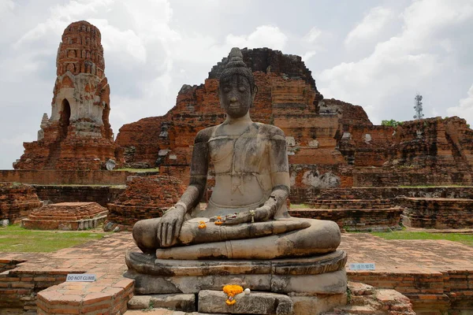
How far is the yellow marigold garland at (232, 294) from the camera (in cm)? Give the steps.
Edge pixels: (232, 284), (232, 305)
Physical size ≈ 19.5 cm
Apparent size = 305 - 284 = 21 px
Focal length ≈ 360 px
Distance from the camera = focal length × physical size / apparent size = 360 × 19.5 / 21 = 334.3 cm
